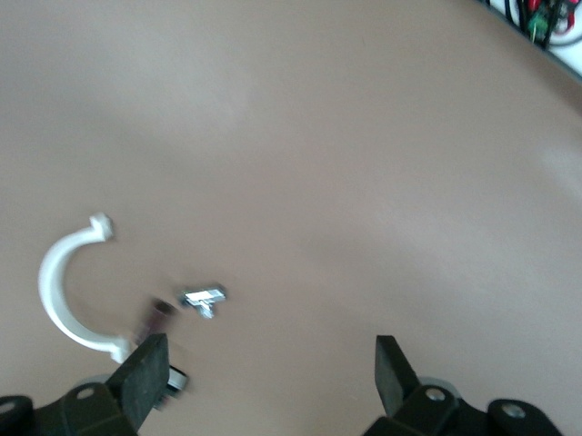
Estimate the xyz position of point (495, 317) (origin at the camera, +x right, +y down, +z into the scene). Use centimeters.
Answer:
(28.4, 13.5, 49.3)

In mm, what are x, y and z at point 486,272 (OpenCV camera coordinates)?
(266, 69, 482)

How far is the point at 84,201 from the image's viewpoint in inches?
18.27

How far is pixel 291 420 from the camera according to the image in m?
0.516

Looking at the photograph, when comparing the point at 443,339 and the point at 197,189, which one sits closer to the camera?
the point at 197,189

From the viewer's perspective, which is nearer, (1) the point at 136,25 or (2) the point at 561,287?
(1) the point at 136,25

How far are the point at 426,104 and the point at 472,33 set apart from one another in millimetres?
100

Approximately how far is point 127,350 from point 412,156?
18.46 inches

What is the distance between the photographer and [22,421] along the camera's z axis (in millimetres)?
95

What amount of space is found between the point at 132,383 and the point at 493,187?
0.481 meters

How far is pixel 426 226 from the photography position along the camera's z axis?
47.2 cm

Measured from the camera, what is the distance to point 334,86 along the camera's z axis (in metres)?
0.443

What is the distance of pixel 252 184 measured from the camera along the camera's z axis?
0.461 m

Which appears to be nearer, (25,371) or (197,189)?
(197,189)

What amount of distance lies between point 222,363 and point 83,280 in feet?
0.738

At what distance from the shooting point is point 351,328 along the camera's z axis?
49.4 centimetres

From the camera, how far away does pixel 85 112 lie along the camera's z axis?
17.57 inches

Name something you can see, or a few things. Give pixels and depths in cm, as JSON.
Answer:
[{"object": "white curved clip", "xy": [52, 290], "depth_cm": 46.7}]
